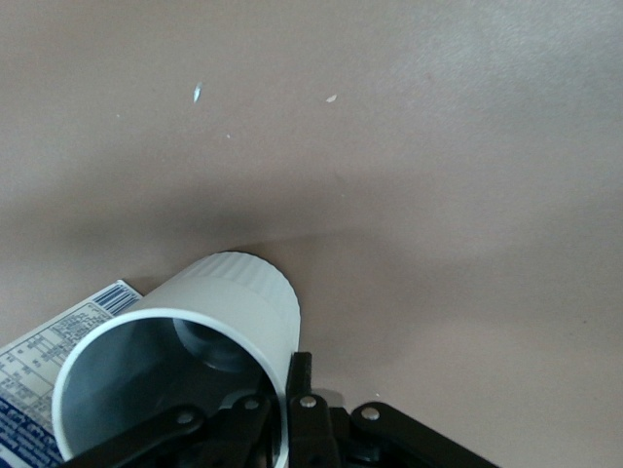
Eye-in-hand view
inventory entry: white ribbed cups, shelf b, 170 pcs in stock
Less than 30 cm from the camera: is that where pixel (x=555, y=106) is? Yes.
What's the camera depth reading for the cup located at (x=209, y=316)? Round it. 13 cm.
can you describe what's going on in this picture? a black gripper has its fingers at the rim of an empty white cup with a ribbed base. next to it is part of a white and blue package with printed tables and a barcode. the rest of the view is a mostly bare brownish surface with a few tiny flecks on it.
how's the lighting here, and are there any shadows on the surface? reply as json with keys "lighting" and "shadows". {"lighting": "soft and a bit dim, brighter toward the top right", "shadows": true}
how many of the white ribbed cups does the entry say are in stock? the entry says there are 170 pcs in stock.
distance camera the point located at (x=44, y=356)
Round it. 16 cm.
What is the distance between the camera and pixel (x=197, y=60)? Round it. 19 cm.
